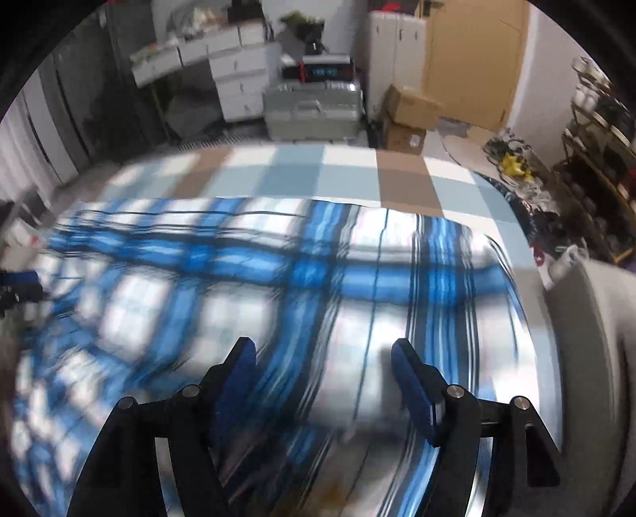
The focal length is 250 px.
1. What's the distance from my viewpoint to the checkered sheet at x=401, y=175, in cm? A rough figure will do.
25
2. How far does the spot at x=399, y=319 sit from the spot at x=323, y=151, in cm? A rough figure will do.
24
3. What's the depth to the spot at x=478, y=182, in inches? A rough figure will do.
10
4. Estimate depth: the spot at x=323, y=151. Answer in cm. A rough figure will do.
28
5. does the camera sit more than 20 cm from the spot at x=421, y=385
No
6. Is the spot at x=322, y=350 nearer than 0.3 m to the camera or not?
Yes
